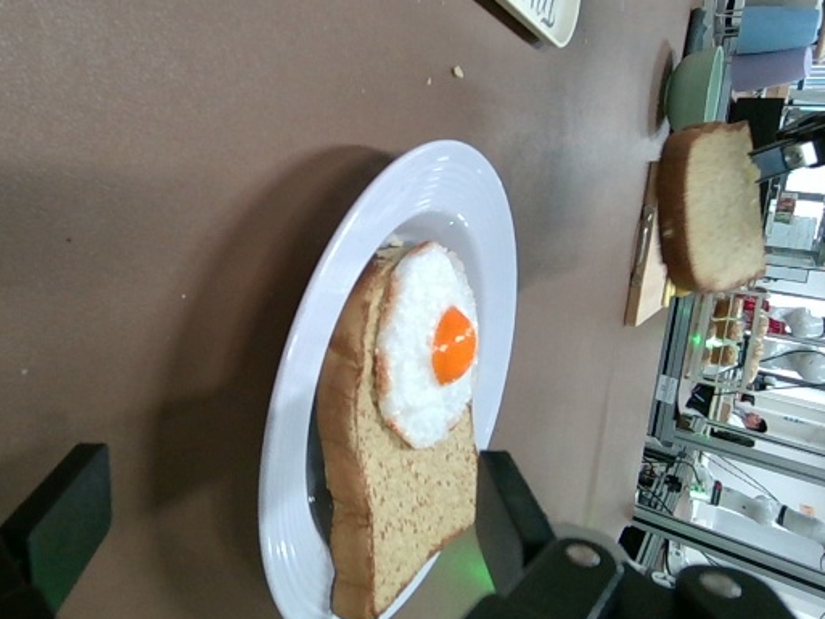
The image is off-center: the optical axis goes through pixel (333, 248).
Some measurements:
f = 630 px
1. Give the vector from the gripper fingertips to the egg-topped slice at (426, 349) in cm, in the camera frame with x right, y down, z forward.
[5.0, -1.9, 10.2]
